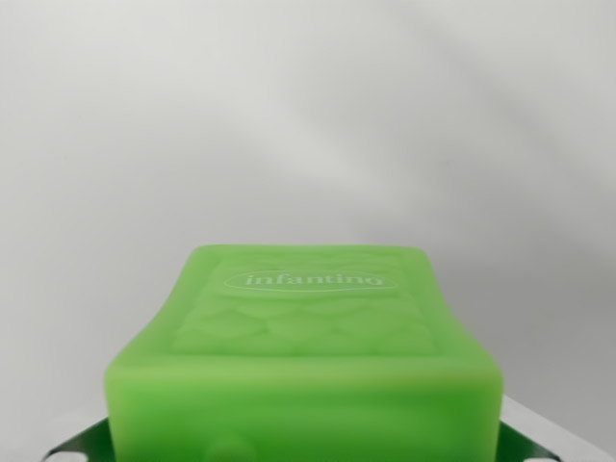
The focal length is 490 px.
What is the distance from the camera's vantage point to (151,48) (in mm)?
206

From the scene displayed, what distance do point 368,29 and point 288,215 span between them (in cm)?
8.7

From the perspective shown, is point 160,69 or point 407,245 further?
point 407,245

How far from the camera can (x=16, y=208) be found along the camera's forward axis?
0.224m

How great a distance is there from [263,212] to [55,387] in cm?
14.1

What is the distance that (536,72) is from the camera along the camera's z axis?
0.686 feet

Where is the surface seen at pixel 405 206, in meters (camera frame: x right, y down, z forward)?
(0.042, -0.012, 0.225)

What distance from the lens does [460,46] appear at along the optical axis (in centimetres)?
20.6

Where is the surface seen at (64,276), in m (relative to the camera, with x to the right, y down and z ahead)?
(-0.119, 0.021, 0.233)

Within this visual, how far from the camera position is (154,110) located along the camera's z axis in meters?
0.213

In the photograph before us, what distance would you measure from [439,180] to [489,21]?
0.068m

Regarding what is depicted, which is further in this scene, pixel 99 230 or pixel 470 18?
pixel 99 230

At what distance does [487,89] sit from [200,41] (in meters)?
0.124

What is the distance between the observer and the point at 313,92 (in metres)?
0.211

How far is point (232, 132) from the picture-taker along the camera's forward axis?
215 millimetres

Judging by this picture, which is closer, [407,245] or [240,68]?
[240,68]

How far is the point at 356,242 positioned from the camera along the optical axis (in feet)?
0.752

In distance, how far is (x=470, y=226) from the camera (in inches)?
8.95

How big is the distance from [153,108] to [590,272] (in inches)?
8.46

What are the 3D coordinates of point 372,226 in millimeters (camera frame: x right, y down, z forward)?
(27, -3, 227)

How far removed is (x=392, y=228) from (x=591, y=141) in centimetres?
9.5
